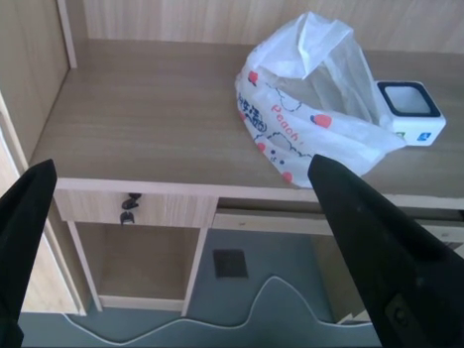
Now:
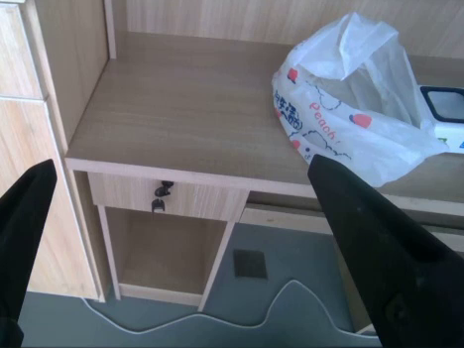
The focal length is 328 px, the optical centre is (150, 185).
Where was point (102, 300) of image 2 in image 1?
[83, 314]
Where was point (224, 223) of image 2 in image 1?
[197, 230]
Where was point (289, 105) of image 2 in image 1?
[252, 108]
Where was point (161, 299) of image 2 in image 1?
[143, 307]
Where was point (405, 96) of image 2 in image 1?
[363, 93]
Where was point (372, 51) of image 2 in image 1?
[330, 48]
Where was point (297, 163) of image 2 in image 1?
[264, 166]
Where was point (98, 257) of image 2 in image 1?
[74, 271]
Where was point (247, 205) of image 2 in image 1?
[217, 211]
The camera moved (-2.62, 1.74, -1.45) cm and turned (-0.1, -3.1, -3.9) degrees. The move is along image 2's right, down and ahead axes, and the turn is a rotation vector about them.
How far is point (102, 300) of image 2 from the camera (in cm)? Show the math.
Match in image 1: (83, 314)
Lens distortion: small
With the camera's turn undone = (83, 314) rotated by (0.1, 3.1, 3.9) degrees = (93, 308)
Shift in x = 93 - 102 = -9 px, too small to triangulate
Depth ~ 101.6 cm
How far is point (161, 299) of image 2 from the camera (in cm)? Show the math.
Match in image 1: (143, 307)
Lens distortion: small
With the camera's turn undone = (143, 307) rotated by (0.1, 3.1, 3.9) degrees = (152, 306)
Shift in x = 152 - 161 = -9 px, too small to triangulate
Depth ~ 103.9 cm
